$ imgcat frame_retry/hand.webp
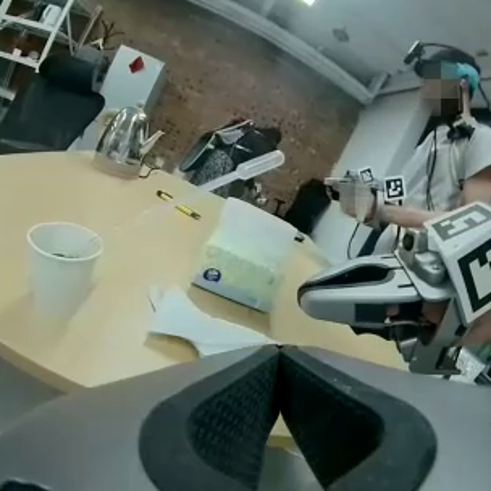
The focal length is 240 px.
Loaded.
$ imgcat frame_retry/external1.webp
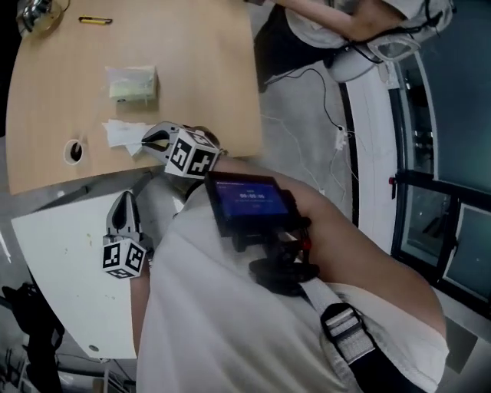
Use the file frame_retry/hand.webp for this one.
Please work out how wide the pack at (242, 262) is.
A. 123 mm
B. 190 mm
A. 123 mm
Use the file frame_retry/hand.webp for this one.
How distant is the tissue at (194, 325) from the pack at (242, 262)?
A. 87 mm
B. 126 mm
B. 126 mm
